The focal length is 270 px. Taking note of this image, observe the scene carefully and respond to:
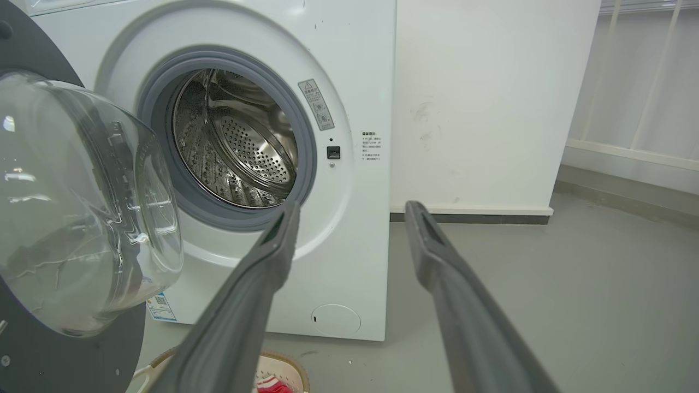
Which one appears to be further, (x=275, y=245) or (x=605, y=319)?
(x=605, y=319)

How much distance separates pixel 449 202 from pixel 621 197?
2.627 ft

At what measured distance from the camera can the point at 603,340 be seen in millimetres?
621

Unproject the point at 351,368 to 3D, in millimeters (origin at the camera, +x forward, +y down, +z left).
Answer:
(611, 395, -13)

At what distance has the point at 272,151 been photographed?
879mm

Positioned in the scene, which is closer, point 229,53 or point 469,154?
point 229,53

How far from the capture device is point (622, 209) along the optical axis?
1.146 meters

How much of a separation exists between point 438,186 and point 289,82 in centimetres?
80.1

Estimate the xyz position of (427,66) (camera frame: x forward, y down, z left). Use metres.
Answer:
(0.892, -0.428, -0.271)

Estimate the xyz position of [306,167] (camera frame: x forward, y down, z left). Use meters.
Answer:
(0.479, -0.050, 0.070)

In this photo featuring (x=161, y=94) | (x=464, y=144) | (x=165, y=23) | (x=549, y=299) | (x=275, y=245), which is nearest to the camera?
(x=275, y=245)

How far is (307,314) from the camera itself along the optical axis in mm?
620

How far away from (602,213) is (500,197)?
51.1cm

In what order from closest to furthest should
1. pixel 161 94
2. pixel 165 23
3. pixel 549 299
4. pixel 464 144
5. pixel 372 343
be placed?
pixel 165 23, pixel 161 94, pixel 372 343, pixel 549 299, pixel 464 144

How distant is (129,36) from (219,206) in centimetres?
33.8

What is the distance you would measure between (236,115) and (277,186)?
0.859 feet

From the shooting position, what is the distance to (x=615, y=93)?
118.1 centimetres

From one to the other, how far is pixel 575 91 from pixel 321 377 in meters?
1.134

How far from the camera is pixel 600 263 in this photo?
85.8cm

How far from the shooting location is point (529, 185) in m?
1.017

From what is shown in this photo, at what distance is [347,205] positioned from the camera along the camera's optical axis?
481 millimetres

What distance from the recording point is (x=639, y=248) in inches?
35.71
